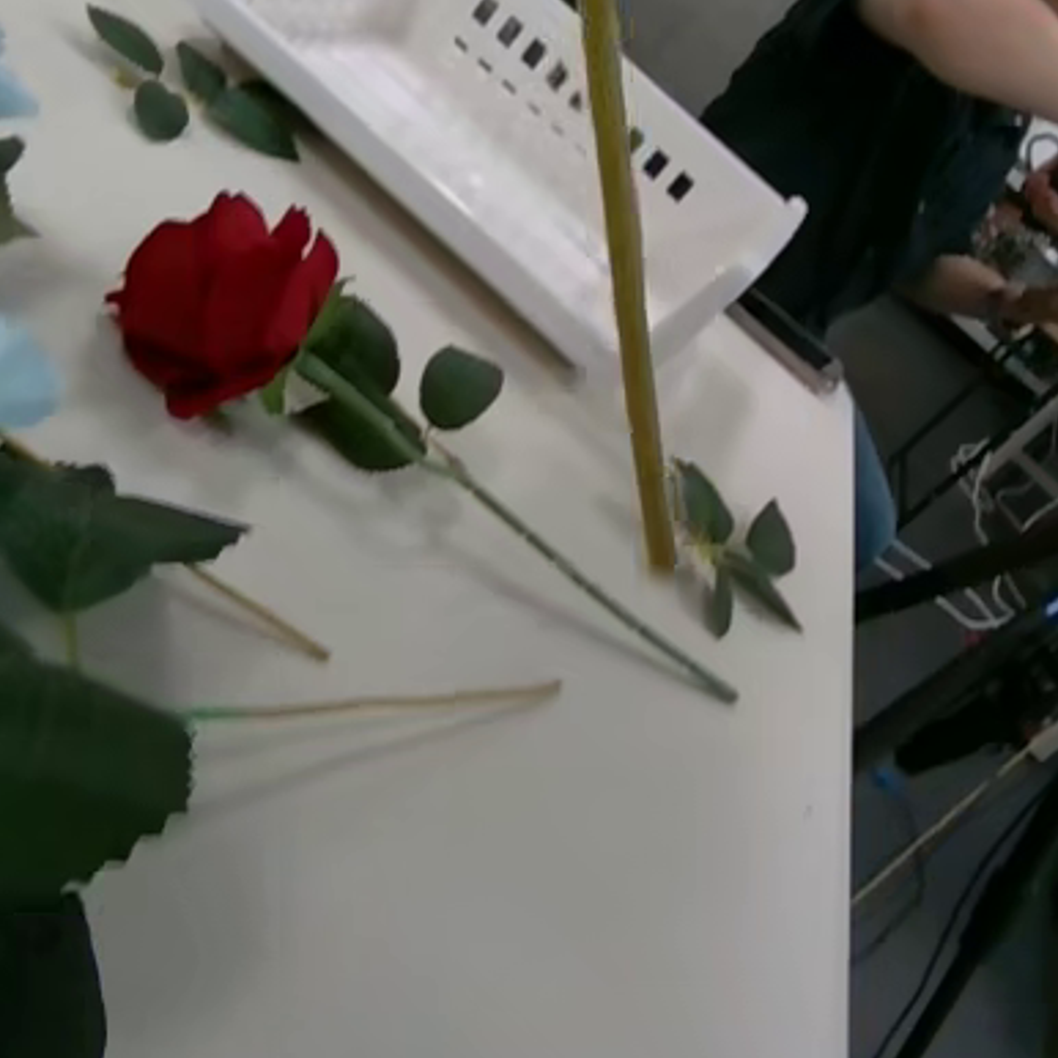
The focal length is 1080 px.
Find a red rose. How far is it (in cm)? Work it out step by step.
Location: (217, 308)
Edge pixels: (136, 363), (310, 230)
Apparent span = sqrt((310 - 136)**2 + (363 - 230)**2) = 219 px
Actual span ~ 8.0 cm
Distance from the camera = focal length * actual span / apparent span = 1080 * 8.0 / 219 = 39.5 cm
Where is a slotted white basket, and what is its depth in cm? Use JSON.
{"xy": [382, 15], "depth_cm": 80.0}
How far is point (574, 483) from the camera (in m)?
0.54
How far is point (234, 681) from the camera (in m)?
0.32
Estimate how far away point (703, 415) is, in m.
0.71
